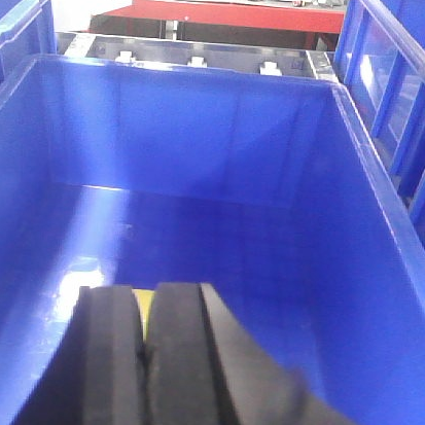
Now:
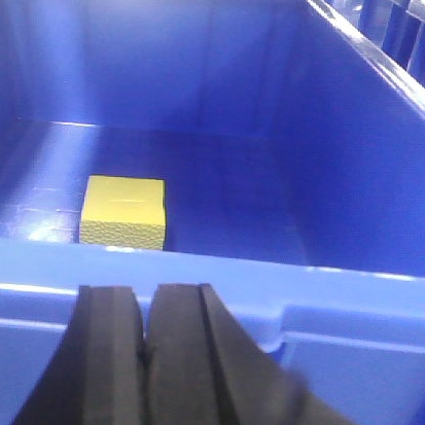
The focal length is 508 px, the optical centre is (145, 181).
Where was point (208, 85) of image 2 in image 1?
[233, 160]
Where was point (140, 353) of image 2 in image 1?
on the gripper
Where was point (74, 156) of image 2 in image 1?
[104, 230]
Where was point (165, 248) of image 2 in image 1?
hidden
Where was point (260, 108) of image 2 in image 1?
[284, 181]
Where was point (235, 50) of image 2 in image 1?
[260, 131]
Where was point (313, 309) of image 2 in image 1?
out of view
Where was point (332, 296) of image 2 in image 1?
out of view
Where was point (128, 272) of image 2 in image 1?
out of view
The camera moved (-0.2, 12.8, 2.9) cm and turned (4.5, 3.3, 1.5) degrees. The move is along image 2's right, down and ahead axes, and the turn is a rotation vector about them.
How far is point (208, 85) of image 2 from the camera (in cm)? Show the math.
In image 1: (233, 160)
Lens distortion: small
Without the rotation = (233, 160) rotated by (-4.5, -3.3, -1.5) degrees = (203, 198)
Disparity in y = 198 - 85 = 113 px
Pixels from centre = 198 - 181 = 17 px
Depth = (focal length * move down - pixels from centre * move ahead) / disparity = (508 * 12.8 - 17 * 2.9) / 113 = (6502.4 - 49.3) / 113 = 6453.1 / 113 = 57.1 cm
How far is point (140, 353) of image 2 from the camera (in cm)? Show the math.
In image 1: it moves with the camera, so can't triangulate
Estimated depth ~ 8.6 cm
